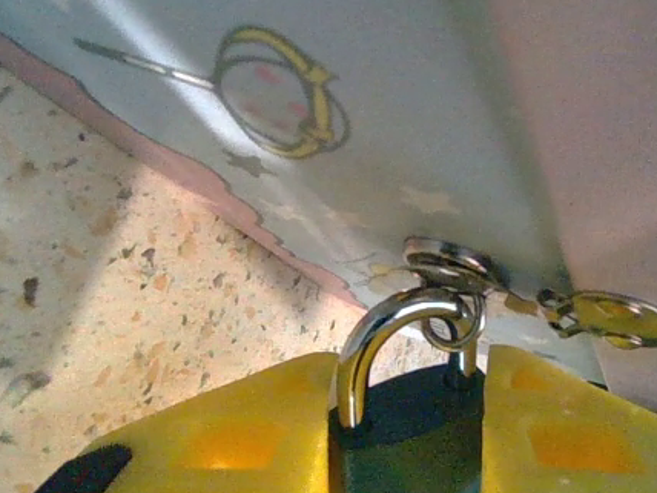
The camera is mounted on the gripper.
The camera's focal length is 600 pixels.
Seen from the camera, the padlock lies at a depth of 3 inches.
